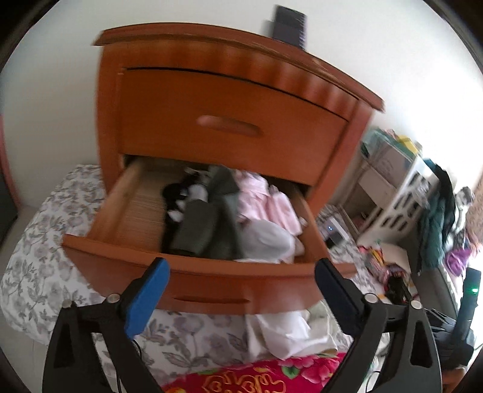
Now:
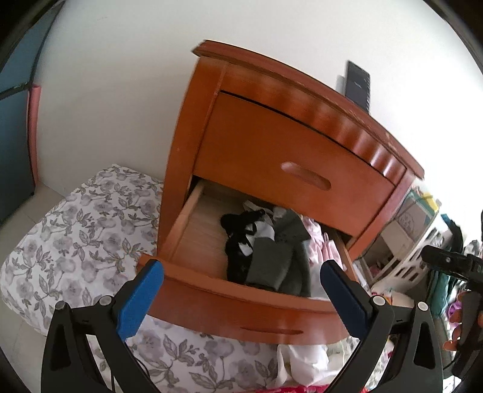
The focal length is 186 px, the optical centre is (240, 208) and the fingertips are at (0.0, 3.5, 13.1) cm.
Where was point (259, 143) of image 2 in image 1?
[169, 105]
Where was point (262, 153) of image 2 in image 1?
[175, 114]
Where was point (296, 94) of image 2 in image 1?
[194, 46]
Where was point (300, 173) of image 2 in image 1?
[222, 125]
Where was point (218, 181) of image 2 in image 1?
[142, 153]
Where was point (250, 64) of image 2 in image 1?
[143, 36]
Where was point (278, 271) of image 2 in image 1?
[199, 233]
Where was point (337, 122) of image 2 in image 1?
[249, 61]
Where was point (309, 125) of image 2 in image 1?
[217, 72]
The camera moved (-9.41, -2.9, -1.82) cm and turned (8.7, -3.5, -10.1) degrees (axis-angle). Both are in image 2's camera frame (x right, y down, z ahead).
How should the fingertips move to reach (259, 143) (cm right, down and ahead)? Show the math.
In image 1: (169, 105)
Lens distortion: too large to triangulate
Estimated depth ≈ 27.6 cm
Right of the camera ≈ 2.9 cm
Down from the camera ≈ -10.1 cm
Offset = (right, down, depth) − fingertips = (2.9, -10.1, 27.6) − (0.0, 3.5, 13.1) = (2.9, -13.6, 14.5) cm
Between the fingers? no
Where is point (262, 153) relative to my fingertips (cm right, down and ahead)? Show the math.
In image 1: (175, 114)
Lens distortion: too large to triangulate
Estimated depth ≈ 28.4 cm
Right of the camera ≈ 3.4 cm
Down from the camera ≈ -8.6 cm
Offset = (right, down, depth) − fingertips = (3.4, -8.6, 28.4) − (0.0, 3.5, 13.1) = (3.4, -12.1, 15.3) cm
Between the fingers? no
